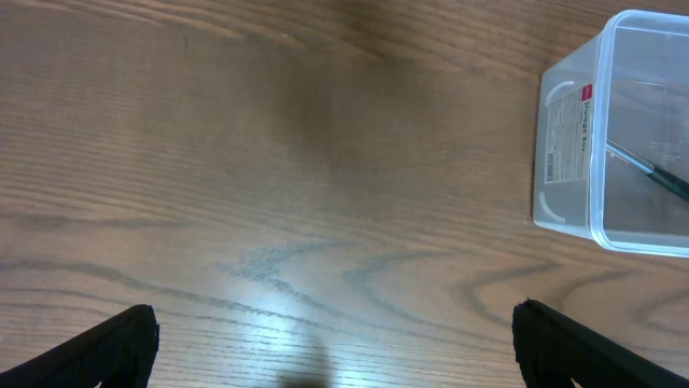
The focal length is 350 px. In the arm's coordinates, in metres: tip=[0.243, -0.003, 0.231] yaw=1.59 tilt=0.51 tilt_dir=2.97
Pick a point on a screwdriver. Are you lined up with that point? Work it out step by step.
Screwdriver: pixel (661, 177)
Going straight down, the gripper lands at: (318, 240)
Offset right in the picture ≈ 0.368 m
Offset up in the picture ≈ 0.067 m
Picture right, in the arm's axes = (cos(yaw), sin(yaw)) = (cos(1.59), sin(1.59)) = (-0.019, 1.000)
Picture up, in the arm's axes = (-sin(yaw), cos(yaw)) = (-1.000, -0.019)
Move = offset right × picture right + offset up × picture up = 0.368 × (-0.019, 1.000) + 0.067 × (-1.000, -0.019) = (-0.074, 0.367) m
Goal = tip + move = (0.243, -0.003) + (-0.074, 0.367) = (0.169, 0.364) m
Length of the move = √((-0.074)² + 0.367²) = 0.374 m
Lined up (within 0.02 m)? 0.374 ≥ 0.02, so no
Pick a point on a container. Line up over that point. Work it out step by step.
Container: pixel (630, 101)
Going straight down, the gripper lands at: (318, 240)
Offset right in the picture ≈ 0.336 m
Offset up in the picture ≈ 0.149 m
Picture right, in the arm's axes = (cos(yaw), sin(yaw)) = (cos(1.59), sin(1.59)) = (-0.019, 1.000)
Picture up, in the arm's axes = (-sin(yaw), cos(yaw)) = (-1.000, -0.019)
Move = offset right × picture right + offset up × picture up = 0.336 × (-0.019, 1.000) + 0.149 × (-1.000, -0.019) = (-0.155, 0.333) m
Goal = tip + move = (0.243, -0.003) + (-0.155, 0.333) = (0.088, 0.330) m
Length of the move = √((-0.155)² + 0.333²) = 0.367 m
Lined up already (within 0.02 m)? 0.367 ≥ 0.02, so no
